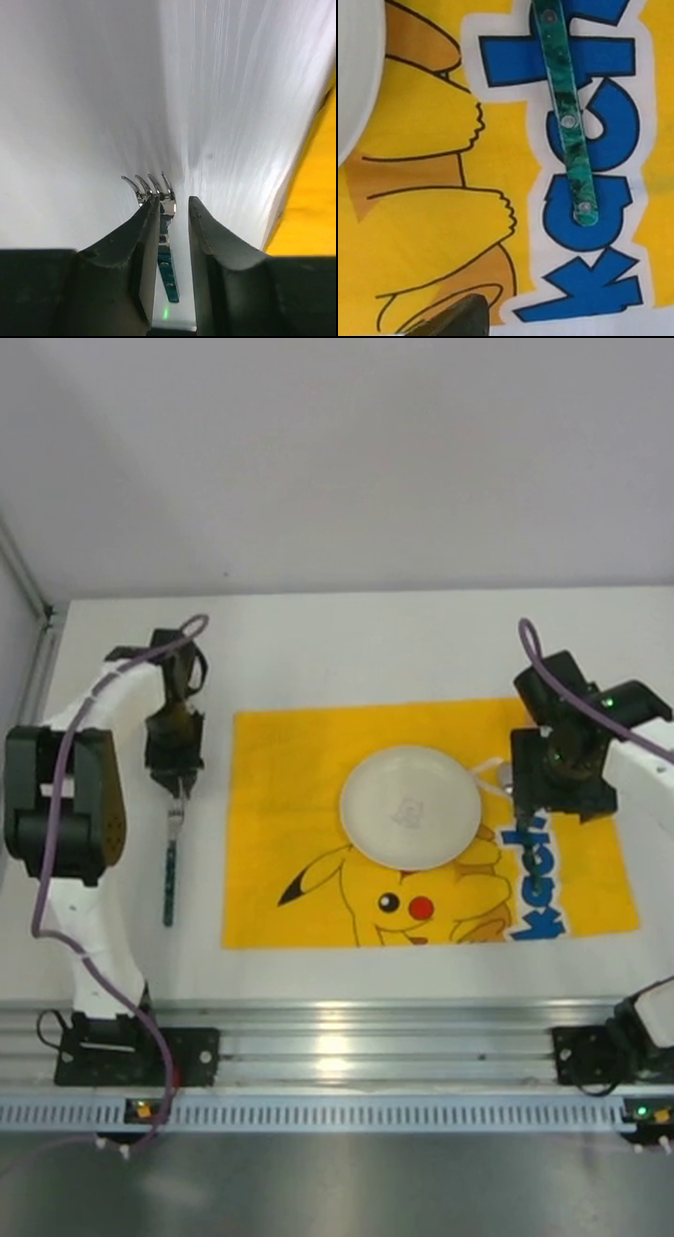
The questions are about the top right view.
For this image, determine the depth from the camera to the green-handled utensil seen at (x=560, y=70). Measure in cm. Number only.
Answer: 24.0
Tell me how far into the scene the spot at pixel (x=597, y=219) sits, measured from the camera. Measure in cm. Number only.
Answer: 27.6
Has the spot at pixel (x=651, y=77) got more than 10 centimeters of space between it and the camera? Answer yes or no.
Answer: Yes
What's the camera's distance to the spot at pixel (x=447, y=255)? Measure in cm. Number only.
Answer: 29.3
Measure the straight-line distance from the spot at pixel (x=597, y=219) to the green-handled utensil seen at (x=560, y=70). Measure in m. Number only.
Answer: 0.081
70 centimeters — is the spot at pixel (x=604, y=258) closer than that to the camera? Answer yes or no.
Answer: Yes
